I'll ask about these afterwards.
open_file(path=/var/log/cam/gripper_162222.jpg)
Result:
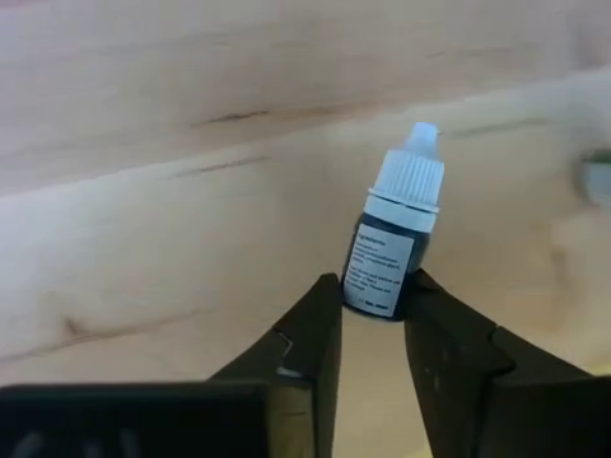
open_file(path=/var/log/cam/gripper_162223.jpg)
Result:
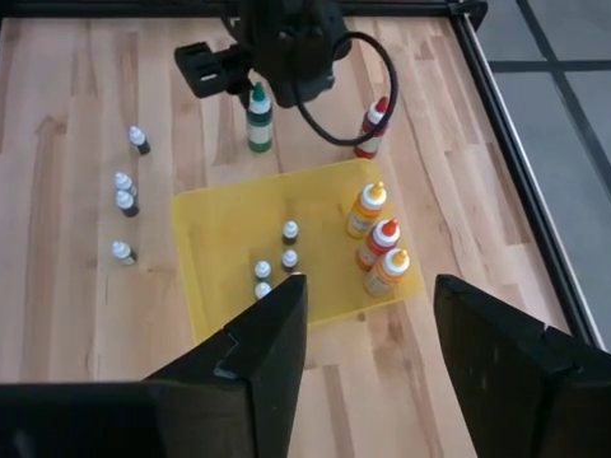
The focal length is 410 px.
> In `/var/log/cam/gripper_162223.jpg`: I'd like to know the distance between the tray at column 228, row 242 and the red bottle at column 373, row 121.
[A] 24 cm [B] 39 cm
[A]
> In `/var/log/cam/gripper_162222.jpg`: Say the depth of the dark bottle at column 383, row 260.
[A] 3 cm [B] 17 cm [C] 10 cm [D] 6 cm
[C]
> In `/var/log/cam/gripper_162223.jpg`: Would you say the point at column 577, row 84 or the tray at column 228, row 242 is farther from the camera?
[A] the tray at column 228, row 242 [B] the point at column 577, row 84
[B]
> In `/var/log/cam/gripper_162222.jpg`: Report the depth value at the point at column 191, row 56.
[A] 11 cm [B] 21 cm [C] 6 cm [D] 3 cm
[A]
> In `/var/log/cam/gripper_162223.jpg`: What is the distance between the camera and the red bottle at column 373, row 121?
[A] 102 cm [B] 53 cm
[B]
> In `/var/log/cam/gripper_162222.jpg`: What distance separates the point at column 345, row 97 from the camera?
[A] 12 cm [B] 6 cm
[A]
